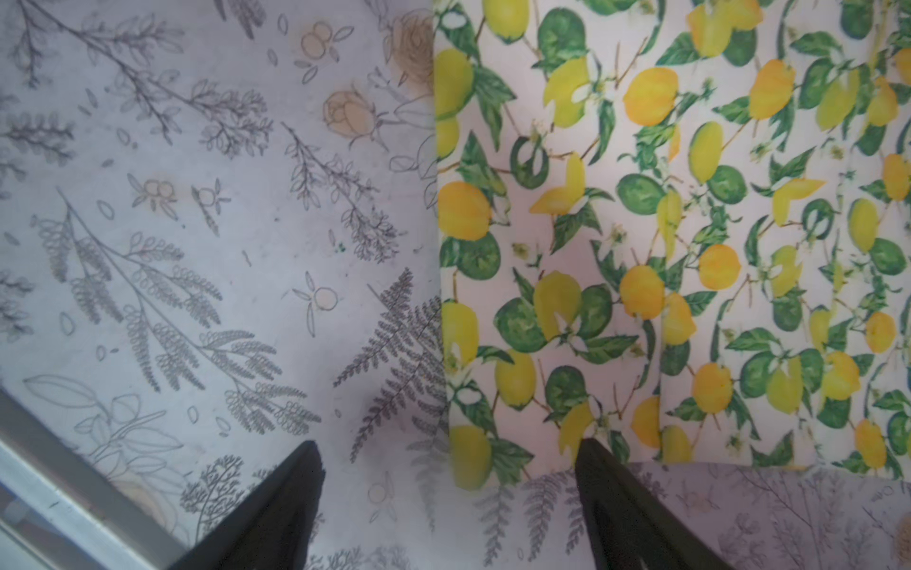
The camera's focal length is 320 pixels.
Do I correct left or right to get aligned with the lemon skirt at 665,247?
Right.

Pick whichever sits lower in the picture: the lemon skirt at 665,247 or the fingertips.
The fingertips.

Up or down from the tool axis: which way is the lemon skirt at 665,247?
Up.

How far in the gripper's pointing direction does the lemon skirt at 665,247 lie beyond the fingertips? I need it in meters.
0.074 meters.

